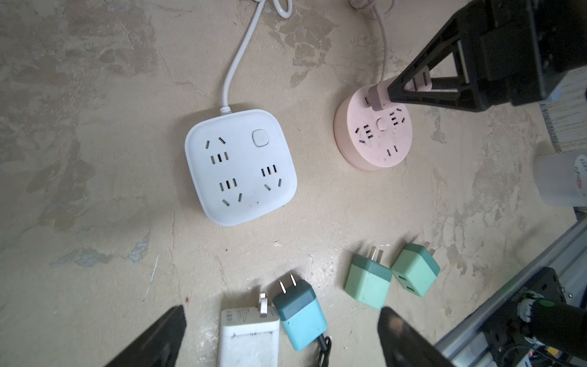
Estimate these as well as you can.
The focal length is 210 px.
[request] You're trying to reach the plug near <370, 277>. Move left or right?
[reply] right
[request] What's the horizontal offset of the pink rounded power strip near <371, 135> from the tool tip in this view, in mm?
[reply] right 113 mm
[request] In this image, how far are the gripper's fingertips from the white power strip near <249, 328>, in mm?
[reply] 118 mm
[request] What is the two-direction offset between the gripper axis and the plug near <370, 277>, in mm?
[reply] right 101 mm, then down 109 mm
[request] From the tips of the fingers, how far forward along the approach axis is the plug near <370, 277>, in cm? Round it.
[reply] 10 cm
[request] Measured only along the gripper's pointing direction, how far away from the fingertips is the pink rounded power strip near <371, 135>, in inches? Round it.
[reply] 7 in
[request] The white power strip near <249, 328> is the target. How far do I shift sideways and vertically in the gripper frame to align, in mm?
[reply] left 27 mm, then down 106 mm
